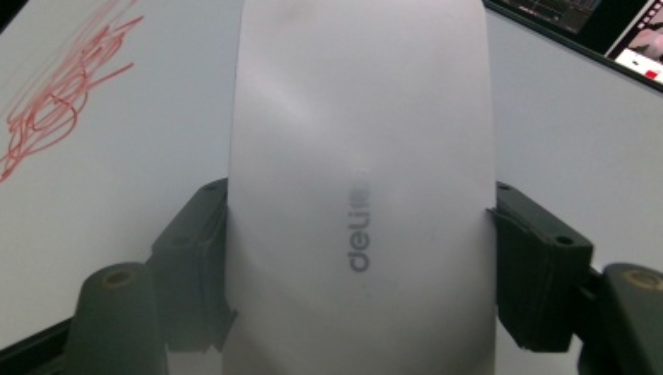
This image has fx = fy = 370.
More than 0.48 meters between the camera and the glossy white board at (573, 120)?

no

Which is closer: the surface at (249, 214), the red scribble at (50, 95)?

the surface at (249, 214)

whether the surface at (233, 279) is farther from the viewer than the surface at (19, 33)

no

How far back from the lens is the surface at (112, 31)? Round it.

0.21 meters

What's the distance from my viewpoint to the surface at (591, 197)? Round it.

0.18 meters

From the glossy white board at (573, 120), how far is the red scribble at (50, 95)? Round it.

0.29 meters

depth check: the surface at (33, 16) beyond the surface at (410, 96)?

yes

Straight-line distance, the surface at (33, 16) to the surface at (410, 96)? Round it.

0.26 meters

